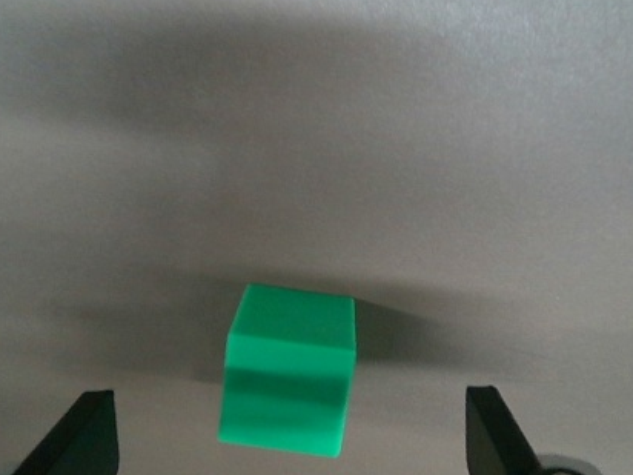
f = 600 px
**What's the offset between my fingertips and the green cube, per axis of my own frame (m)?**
0.000m to the left, then 0.017m up, then 0.003m forward

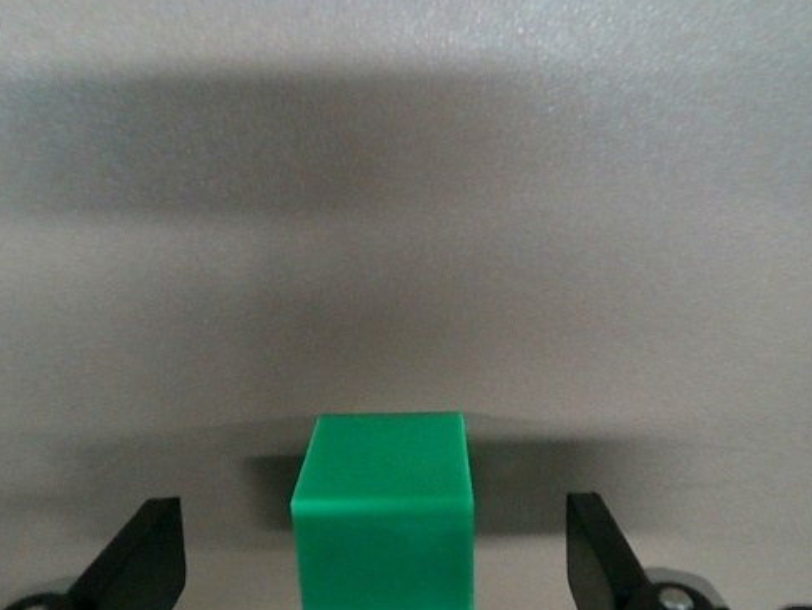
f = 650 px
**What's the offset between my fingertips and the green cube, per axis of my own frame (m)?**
0.004m to the right, then 0.018m up, then 0.035m back

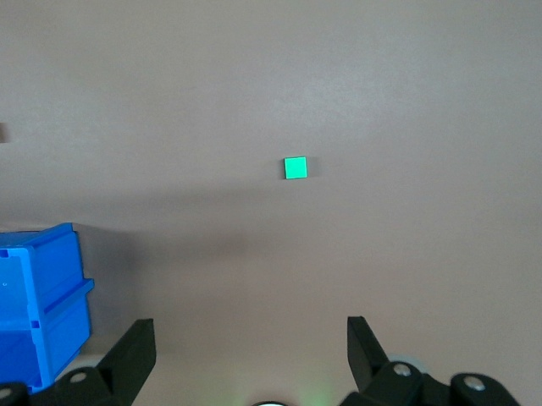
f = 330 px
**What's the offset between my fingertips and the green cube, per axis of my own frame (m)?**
0.051m to the right, then 0.080m up, then 0.412m forward

